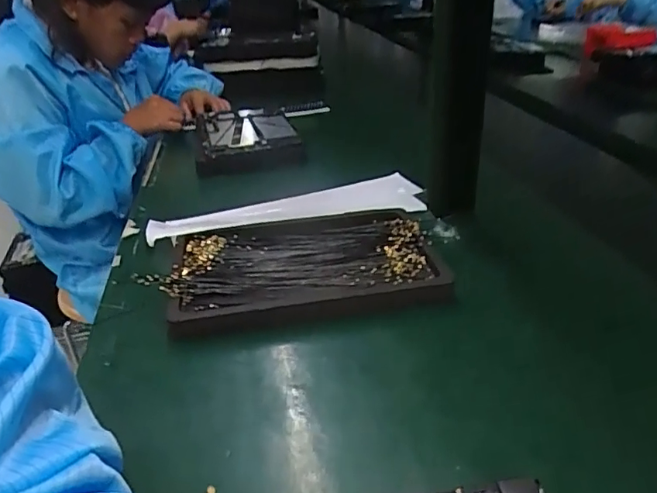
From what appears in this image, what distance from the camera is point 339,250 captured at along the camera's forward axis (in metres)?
0.503

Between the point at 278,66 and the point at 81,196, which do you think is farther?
the point at 278,66

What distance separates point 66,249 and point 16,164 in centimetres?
16.2

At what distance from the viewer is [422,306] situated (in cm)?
43.9

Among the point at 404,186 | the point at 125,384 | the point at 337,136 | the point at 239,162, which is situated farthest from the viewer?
the point at 337,136

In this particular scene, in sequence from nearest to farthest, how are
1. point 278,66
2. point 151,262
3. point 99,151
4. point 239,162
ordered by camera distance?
point 151,262
point 239,162
point 99,151
point 278,66

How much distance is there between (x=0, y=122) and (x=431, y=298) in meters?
0.716

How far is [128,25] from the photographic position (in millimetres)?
842

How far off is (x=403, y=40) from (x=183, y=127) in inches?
26.44

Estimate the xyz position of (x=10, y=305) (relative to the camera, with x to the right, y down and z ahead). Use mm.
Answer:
(-161, 30, 262)

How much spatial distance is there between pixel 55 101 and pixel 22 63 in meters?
0.076

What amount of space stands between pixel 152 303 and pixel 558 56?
38.06 inches

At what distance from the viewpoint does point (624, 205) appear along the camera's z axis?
0.546 meters

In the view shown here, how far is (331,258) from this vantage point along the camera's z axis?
1.626 feet

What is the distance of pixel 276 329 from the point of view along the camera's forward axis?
0.430 m

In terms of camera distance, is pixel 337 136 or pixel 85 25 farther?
pixel 337 136

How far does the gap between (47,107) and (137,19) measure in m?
0.197

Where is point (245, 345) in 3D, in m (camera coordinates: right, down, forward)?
(-0.068, 0.081, 0.423)

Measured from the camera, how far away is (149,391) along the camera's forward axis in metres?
0.381

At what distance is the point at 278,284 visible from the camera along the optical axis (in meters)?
0.473

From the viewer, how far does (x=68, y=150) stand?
0.829 meters

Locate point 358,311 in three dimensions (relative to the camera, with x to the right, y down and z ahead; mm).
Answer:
(25, 55, 438)

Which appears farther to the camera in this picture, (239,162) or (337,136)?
(337,136)
